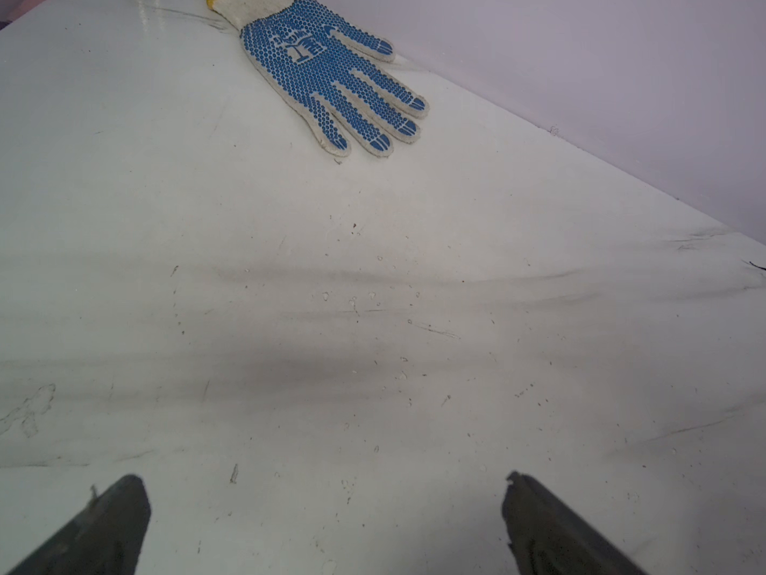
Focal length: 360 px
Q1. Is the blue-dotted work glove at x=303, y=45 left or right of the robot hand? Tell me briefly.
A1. Horizontally, the blue-dotted work glove at x=303, y=45 is offset from the gripper to the left.

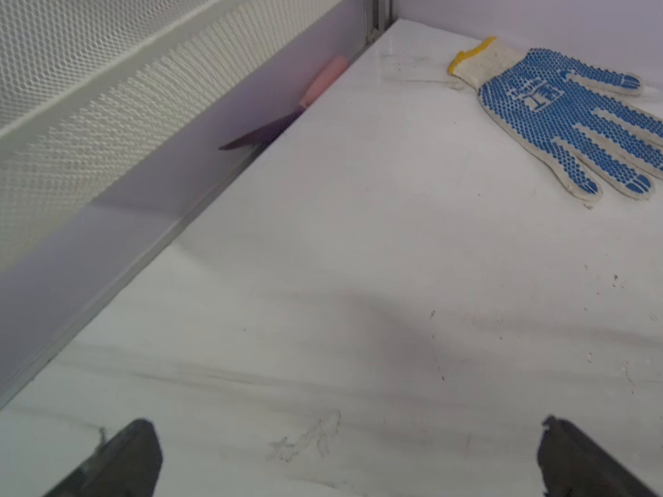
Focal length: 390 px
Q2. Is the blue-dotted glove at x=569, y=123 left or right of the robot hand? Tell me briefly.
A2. Horizontally, the blue-dotted glove at x=569, y=123 is offset from the gripper to the right.

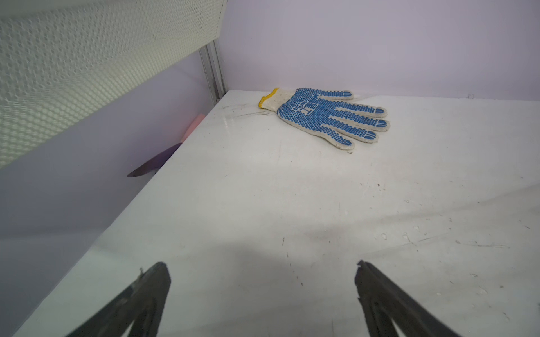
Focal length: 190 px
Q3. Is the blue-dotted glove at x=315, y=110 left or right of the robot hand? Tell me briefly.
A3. Horizontally, the blue-dotted glove at x=315, y=110 is offset from the gripper to the right.

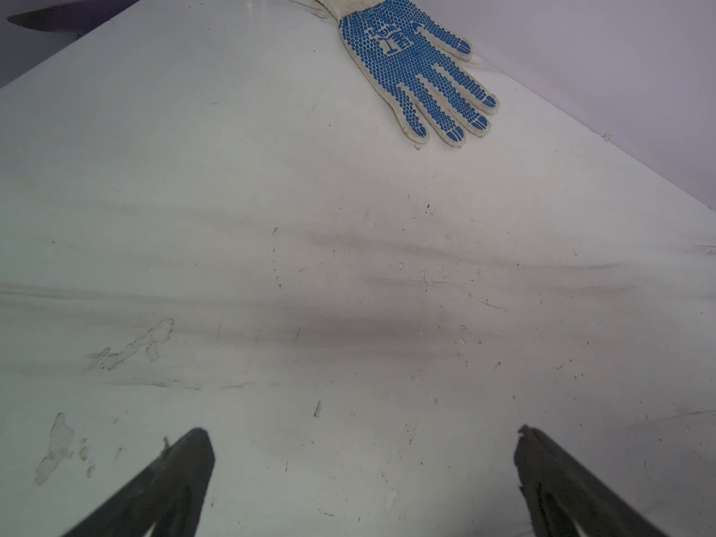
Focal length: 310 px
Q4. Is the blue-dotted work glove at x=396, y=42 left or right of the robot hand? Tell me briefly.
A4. Horizontally, the blue-dotted work glove at x=396, y=42 is offset from the gripper to the right.

